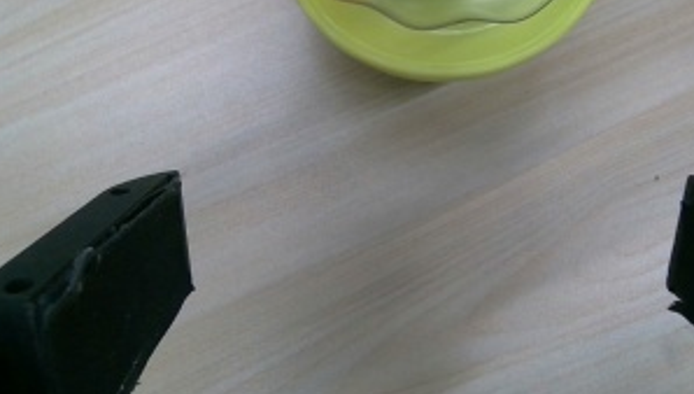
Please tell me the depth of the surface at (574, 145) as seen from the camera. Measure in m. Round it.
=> 0.16 m
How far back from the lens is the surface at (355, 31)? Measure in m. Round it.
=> 0.12 m
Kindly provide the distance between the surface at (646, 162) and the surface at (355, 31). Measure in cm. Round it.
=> 11 cm
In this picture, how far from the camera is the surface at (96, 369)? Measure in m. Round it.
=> 0.07 m
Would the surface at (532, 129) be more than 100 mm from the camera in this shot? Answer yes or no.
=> Yes
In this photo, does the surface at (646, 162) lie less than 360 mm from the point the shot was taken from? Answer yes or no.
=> Yes
